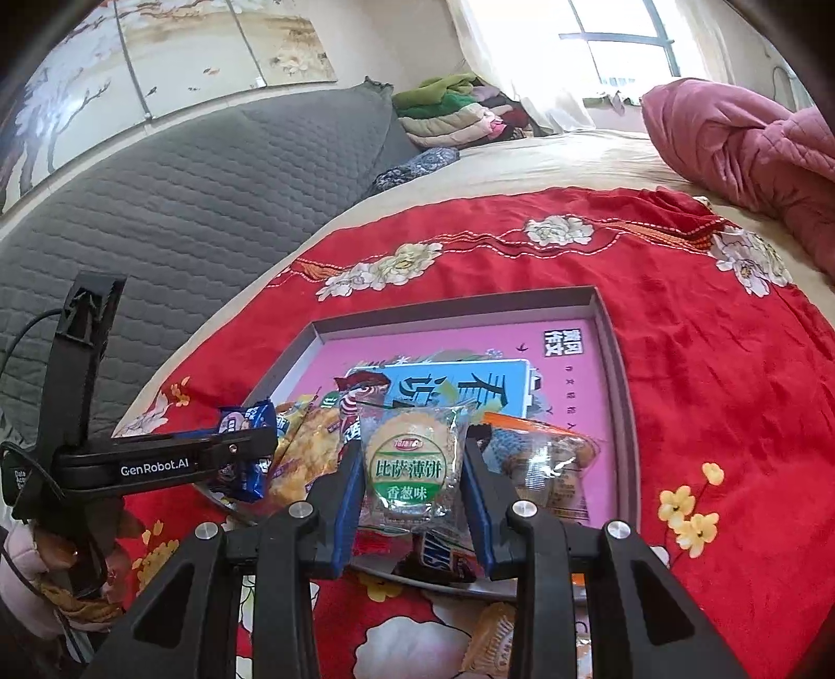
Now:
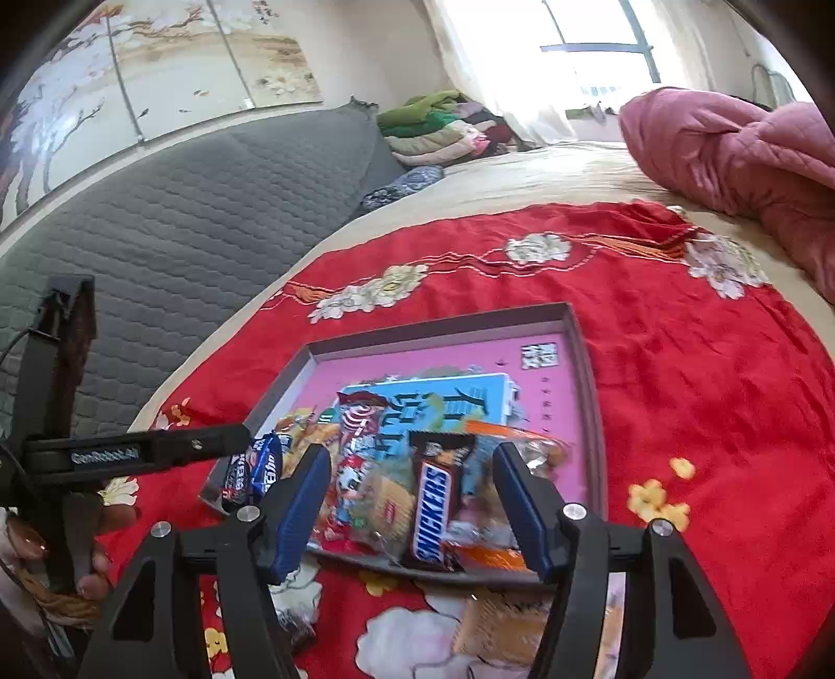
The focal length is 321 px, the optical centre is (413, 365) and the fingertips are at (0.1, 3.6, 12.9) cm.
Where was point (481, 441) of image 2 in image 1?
[500, 434]
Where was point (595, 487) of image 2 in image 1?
[626, 492]
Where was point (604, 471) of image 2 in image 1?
[638, 474]
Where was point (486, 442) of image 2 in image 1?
[505, 436]
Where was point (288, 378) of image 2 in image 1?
[291, 358]
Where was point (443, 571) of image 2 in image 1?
[453, 580]
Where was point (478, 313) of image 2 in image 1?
[496, 294]
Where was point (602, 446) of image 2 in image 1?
[635, 445]
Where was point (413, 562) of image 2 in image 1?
[419, 568]
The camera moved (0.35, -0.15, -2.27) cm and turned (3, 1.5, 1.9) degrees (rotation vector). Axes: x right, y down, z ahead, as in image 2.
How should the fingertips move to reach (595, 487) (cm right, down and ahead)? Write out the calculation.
Same point in image 1: (626, 492)
Lens distortion: too large to triangulate
Depth ~ 14.3 cm
Right of the camera ~ 9.7 cm
Down from the camera ~ 6.5 cm
Offset = (right, down, depth) - fingertips = (9.7, 6.5, 14.3) - (0.1, 3.6, 12.9) = (9.6, 2.9, 1.4) cm
Would the fingertips close on that exact spot? no
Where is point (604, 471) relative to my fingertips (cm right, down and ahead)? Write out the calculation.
Same point in image 1: (638, 474)
Lens distortion: too large to triangulate
Depth ~ 13.4 cm
Right of the camera ~ 9.5 cm
Down from the camera ~ 5.3 cm
Offset = (right, down, depth) - fingertips = (9.5, 5.3, 13.4) - (0.1, 3.6, 12.9) = (9.4, 1.7, 0.5) cm
Would the fingertips close on that exact spot? no
